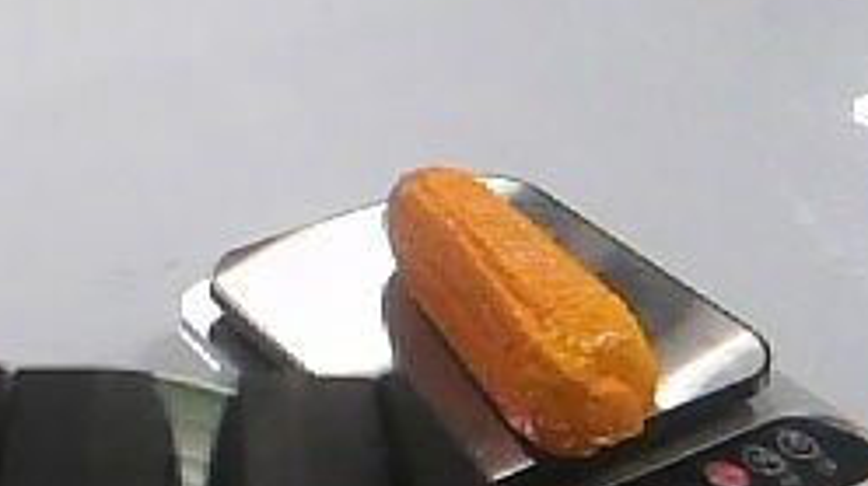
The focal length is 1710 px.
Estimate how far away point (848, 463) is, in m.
0.506
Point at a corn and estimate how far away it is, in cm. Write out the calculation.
Position in the image: (537, 326)
Edges: (457, 351), (580, 258)
Size in the image = √((580 − 457)² + (351 − 258)²) = 154 px
True size ≈ 4.5 cm
Depth = focal length × true size ÷ size in the image = 1710 × 4.5 ÷ 154 = 50.0 cm
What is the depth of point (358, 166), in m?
0.716
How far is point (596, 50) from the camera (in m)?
0.821
